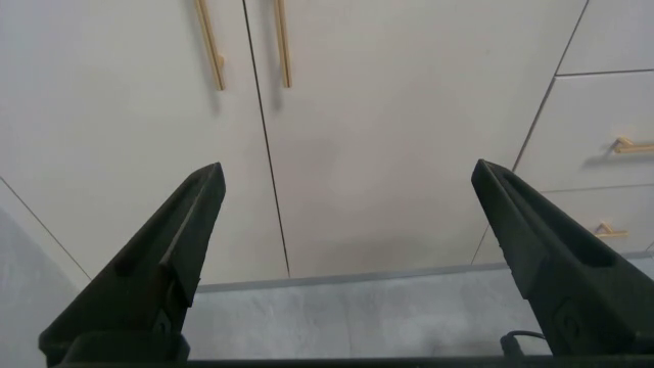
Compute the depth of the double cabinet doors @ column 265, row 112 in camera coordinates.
Approximately 461 millimetres.
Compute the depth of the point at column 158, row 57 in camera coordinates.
Approximately 403 millimetres.
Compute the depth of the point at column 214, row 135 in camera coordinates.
Approximately 481 millimetres.
